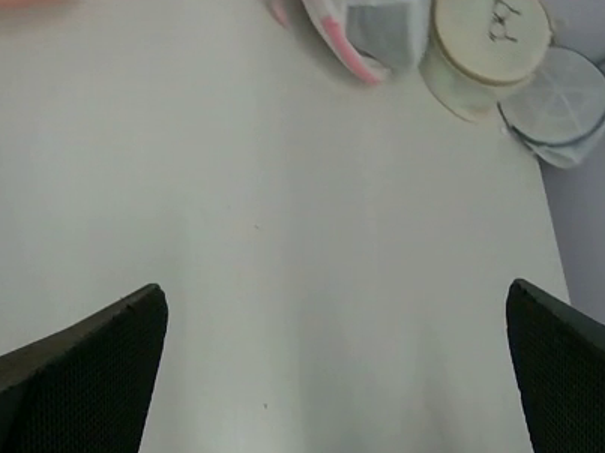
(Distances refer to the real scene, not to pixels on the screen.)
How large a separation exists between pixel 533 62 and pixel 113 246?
55.6cm

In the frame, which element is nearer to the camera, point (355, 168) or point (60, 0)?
point (60, 0)

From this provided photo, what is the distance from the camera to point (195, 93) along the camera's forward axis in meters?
0.476

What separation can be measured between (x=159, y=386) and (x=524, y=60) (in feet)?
1.873

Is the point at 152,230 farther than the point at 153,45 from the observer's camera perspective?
No

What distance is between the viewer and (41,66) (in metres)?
0.395

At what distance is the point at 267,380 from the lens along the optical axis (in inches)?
17.19

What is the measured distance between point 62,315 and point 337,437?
230 mm

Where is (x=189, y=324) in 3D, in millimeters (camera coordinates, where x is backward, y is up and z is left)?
(-409, -67, 76)

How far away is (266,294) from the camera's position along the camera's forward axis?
1.514 ft

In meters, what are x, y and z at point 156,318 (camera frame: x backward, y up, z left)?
(-0.143, -0.022, 0.035)

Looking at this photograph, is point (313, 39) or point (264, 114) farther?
point (313, 39)

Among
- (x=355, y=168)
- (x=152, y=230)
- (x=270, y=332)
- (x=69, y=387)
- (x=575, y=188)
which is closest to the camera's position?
(x=69, y=387)

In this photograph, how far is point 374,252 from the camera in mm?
565

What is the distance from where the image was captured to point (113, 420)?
11.7 cm

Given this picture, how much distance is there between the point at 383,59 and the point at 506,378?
0.377 meters

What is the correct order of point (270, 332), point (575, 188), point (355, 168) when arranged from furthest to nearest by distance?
1. point (575, 188)
2. point (355, 168)
3. point (270, 332)

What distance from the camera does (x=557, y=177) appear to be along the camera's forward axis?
95.0cm

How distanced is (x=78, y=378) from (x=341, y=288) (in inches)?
16.70

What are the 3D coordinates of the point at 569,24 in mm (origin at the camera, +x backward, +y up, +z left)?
(-823, 293, -387)

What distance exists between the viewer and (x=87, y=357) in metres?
0.106

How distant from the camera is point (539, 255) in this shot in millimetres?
806

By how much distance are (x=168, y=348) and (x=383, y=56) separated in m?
0.375
